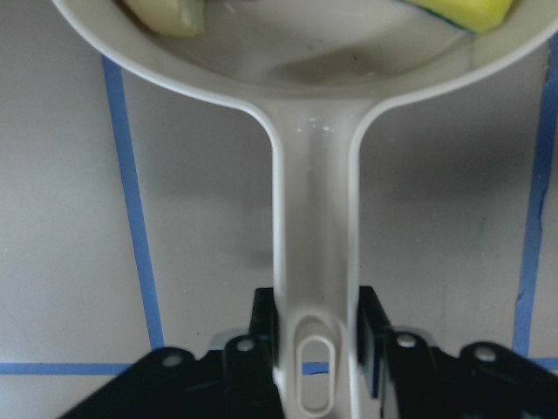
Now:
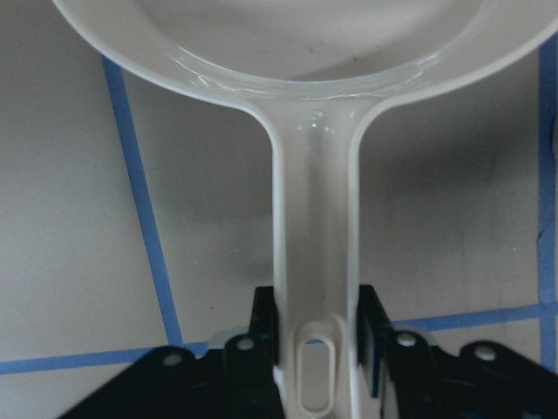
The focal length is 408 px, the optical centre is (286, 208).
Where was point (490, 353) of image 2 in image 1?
on the gripper
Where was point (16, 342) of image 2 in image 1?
[5, 346]
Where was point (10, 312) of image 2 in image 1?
[2, 317]
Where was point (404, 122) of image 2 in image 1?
[399, 179]
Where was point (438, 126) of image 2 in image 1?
[433, 185]
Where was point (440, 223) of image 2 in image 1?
[425, 277]
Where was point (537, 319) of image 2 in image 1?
hidden
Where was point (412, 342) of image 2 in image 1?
on the gripper
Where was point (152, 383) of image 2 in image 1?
on the gripper
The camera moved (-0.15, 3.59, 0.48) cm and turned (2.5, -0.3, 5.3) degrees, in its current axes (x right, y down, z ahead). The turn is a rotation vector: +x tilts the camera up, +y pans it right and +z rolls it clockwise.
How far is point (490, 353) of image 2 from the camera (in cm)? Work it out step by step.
In image 1: it moves with the camera, so can't triangulate
Depth ≈ 10.3 cm
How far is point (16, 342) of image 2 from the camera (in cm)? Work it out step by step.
In image 1: (5, 346)
Lens distortion: small
Without the rotation = (5, 346) rotated by (-2.5, 0.3, -5.3) degrees = (18, 391)
Disparity in y = 391 - 342 = 49 px
Pixels from centre = 391 - 208 = 183 px
Depth = (focal length × move down - pixels from centre × move ahead) / disparity = (408 × 3.59 - 183 × 0.48) / 49 = (1464.72 - 87.84) / 49 = 1376.88 / 49 = 28.1 cm
